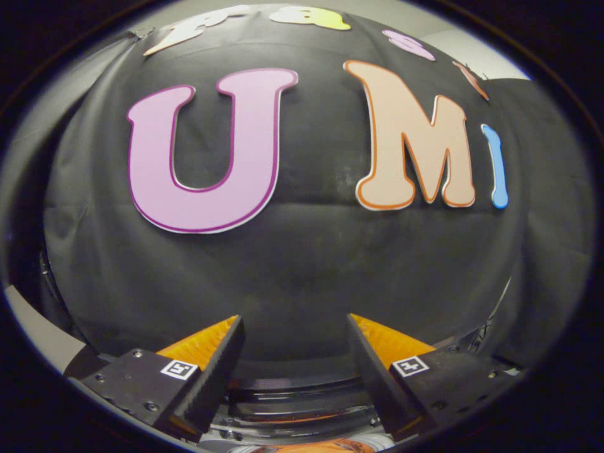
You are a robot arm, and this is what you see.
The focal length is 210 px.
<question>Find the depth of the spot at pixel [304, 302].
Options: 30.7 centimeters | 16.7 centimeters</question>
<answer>30.7 centimeters</answer>
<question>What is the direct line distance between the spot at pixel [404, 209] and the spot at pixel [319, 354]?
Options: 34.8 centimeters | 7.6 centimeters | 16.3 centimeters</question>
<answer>34.8 centimeters</answer>
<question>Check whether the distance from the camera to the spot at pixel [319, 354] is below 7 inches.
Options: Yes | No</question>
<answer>No</answer>
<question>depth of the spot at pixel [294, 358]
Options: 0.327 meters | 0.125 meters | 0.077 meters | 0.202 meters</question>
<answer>0.327 meters</answer>
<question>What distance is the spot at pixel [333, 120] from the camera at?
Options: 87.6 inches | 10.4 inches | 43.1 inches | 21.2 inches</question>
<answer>10.4 inches</answer>
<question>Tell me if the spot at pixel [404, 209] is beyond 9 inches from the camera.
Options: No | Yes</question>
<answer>Yes</answer>
